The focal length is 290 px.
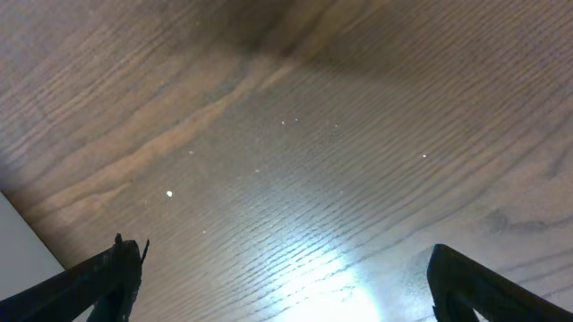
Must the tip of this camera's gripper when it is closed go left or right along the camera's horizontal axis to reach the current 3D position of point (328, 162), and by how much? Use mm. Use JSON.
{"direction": "right", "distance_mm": 36}

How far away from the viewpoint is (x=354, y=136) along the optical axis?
0.755 ft

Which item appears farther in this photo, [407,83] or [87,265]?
[407,83]

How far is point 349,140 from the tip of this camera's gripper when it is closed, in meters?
0.15

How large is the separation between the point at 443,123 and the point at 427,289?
137 millimetres

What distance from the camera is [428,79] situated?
220 millimetres

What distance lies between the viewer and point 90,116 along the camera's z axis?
9.79 inches

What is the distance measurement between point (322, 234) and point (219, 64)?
0.533ft

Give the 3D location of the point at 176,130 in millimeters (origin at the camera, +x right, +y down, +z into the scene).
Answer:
(-90, -25, 243)

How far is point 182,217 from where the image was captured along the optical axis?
25.2 centimetres

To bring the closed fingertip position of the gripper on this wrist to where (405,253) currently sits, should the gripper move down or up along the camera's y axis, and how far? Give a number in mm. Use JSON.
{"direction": "down", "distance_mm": 43}

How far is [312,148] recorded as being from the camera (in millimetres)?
234

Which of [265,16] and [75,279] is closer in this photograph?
[75,279]

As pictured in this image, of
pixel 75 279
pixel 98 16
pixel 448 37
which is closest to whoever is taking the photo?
pixel 75 279

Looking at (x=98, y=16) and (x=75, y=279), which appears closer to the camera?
(x=75, y=279)

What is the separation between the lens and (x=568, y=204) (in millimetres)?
222

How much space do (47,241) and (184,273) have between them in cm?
13.5

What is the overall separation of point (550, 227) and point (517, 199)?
0.03 meters

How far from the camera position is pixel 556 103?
0.21 m

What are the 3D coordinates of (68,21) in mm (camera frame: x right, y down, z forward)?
(-180, -115, 240)

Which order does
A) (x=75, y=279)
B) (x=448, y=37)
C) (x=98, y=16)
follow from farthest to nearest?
(x=98, y=16) → (x=448, y=37) → (x=75, y=279)

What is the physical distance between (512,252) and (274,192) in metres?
0.20

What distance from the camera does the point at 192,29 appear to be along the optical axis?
23.2cm

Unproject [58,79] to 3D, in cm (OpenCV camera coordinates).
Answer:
(-19.4, -6.9, 24.7)

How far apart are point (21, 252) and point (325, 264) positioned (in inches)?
10.22

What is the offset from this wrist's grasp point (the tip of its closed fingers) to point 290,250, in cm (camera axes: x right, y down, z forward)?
(0.6, 4.3, 15.2)

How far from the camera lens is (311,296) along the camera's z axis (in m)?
0.25
